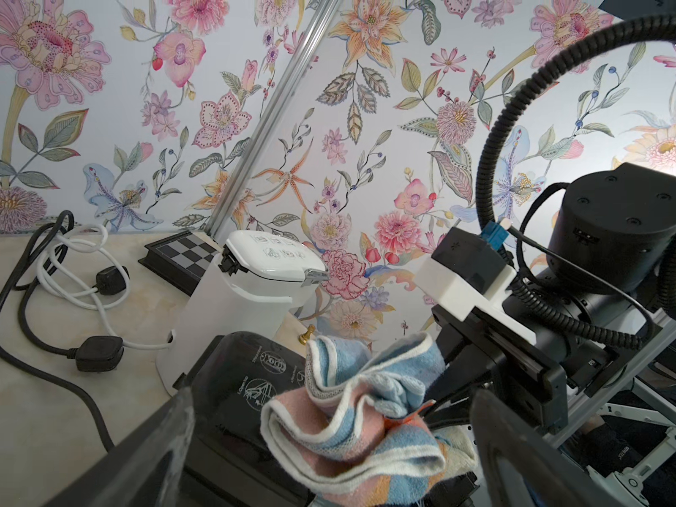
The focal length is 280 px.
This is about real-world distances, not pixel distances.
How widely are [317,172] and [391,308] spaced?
41.6 centimetres

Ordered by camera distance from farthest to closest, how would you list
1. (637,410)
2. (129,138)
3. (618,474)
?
1. (618,474)
2. (637,410)
3. (129,138)

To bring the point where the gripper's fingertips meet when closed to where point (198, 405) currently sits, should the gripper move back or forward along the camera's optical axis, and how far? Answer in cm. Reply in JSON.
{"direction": "forward", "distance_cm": 7.3}

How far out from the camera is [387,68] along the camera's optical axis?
0.736 m

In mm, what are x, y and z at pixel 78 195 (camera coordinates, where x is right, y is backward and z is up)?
(-499, -537, 104)

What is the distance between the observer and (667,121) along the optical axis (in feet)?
1.899

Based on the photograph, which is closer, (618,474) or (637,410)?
(637,410)

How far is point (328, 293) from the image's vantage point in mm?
833

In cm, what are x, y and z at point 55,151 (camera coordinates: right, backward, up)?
(-47.3, -46.5, 16.1)

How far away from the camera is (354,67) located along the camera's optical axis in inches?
29.97

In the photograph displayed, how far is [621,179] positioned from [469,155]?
1.821ft

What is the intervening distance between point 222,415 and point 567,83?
855 millimetres

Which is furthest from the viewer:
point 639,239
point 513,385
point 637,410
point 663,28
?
point 637,410

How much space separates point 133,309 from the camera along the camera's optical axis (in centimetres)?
48.8

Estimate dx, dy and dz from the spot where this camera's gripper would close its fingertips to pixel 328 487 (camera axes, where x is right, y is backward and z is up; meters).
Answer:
(-0.004, -0.054, -0.066)

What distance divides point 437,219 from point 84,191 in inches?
30.23

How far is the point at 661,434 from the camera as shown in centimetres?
90.4

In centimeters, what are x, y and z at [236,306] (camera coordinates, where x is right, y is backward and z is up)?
(-13.3, -37.4, -6.5)

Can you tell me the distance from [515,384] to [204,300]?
0.363m

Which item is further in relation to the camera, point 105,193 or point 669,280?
point 105,193

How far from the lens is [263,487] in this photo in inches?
6.52

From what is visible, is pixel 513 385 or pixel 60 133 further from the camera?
pixel 60 133

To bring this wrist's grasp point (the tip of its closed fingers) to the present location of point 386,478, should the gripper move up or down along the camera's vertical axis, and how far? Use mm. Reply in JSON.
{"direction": "down", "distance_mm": 71}

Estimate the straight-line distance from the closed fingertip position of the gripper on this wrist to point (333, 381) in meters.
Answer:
0.085

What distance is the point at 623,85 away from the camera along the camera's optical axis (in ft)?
1.951

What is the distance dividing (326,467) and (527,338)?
0.491 ft

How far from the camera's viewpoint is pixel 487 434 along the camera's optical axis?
0.091 metres
